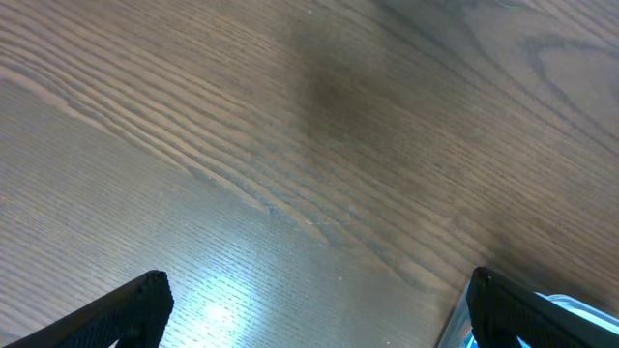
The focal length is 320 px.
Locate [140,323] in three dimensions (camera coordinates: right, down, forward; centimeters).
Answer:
(-4.6, 4.0, 8.4)

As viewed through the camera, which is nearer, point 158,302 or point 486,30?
point 158,302

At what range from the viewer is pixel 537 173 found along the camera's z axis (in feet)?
0.960

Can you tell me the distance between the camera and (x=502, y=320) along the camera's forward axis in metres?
0.076

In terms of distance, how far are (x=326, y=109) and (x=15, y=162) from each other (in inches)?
11.13

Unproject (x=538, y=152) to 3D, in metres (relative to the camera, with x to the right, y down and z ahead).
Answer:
(0.214, -0.021, 0.293)

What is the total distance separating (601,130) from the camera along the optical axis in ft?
0.970

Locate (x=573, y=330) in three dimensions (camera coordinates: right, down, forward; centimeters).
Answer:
(5.2, 3.1, 6.2)

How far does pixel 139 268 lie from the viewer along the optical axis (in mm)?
278

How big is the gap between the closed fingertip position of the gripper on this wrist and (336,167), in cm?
19.8

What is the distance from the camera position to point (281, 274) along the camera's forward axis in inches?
11.09

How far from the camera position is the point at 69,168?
28.0 cm

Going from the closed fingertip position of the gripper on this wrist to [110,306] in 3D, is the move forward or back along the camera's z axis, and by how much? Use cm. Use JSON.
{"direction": "back", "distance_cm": 2.3}

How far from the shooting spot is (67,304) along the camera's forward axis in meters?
0.274

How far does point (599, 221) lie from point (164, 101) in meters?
0.419

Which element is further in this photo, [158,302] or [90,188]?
[90,188]

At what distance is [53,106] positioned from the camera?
28.2cm

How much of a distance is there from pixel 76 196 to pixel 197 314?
151mm

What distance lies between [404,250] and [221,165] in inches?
7.24

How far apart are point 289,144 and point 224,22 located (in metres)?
0.129

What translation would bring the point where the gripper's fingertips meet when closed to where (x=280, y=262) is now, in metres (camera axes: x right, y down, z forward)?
(-0.027, 0.045, 0.187)

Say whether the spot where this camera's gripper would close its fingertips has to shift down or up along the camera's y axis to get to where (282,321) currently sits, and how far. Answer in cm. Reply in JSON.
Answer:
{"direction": "down", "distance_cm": 9.8}

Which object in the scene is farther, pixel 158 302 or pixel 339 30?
pixel 339 30

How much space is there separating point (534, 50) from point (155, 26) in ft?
1.175

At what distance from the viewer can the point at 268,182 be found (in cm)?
28.5
